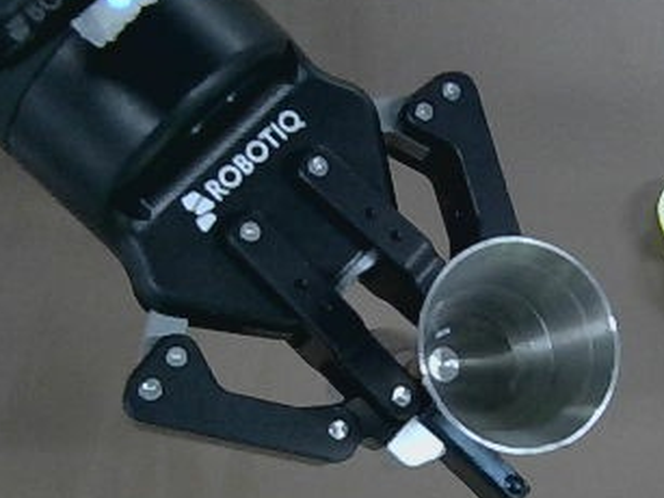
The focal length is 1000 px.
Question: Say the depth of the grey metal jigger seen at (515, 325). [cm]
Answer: 25.6 centimetres

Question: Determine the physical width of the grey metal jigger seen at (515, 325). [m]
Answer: 0.049 metres

